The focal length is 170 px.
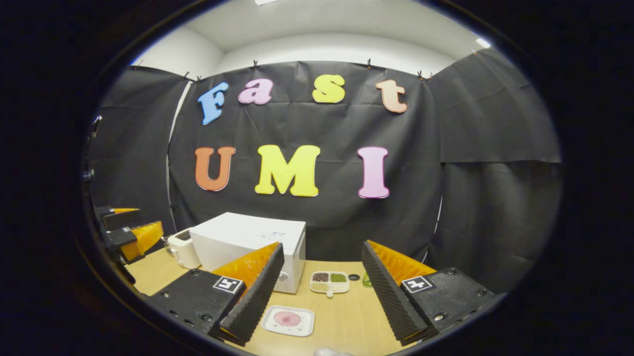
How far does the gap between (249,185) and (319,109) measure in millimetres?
645

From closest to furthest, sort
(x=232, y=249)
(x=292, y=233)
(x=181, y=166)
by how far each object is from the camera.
(x=232, y=249) < (x=292, y=233) < (x=181, y=166)

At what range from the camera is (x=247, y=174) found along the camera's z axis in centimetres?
87.0

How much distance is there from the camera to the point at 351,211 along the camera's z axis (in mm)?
821

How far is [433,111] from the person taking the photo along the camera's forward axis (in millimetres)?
786

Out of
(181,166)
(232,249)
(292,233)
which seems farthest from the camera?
(181,166)

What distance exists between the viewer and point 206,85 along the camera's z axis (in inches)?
30.21

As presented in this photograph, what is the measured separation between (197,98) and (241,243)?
111.4cm

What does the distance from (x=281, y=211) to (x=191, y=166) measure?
66.2cm

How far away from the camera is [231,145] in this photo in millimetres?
872

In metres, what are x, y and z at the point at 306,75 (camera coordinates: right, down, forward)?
(-0.073, -0.785, 0.875)

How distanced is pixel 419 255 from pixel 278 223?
891 millimetres

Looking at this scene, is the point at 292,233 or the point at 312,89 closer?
the point at 292,233

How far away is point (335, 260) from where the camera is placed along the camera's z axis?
2.672ft

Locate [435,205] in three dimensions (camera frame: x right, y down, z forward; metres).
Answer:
(0.708, 0.182, 0.753)

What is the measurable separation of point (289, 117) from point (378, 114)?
0.52m

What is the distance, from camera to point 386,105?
2.728 feet

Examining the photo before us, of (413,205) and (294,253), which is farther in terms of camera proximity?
(413,205)

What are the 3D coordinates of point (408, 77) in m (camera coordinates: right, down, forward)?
(0.673, -0.850, 0.817)

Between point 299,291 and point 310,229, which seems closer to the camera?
point 299,291

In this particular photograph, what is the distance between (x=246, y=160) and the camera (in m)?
0.88

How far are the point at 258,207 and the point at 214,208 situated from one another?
0.963ft

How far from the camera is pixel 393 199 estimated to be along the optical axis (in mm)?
799
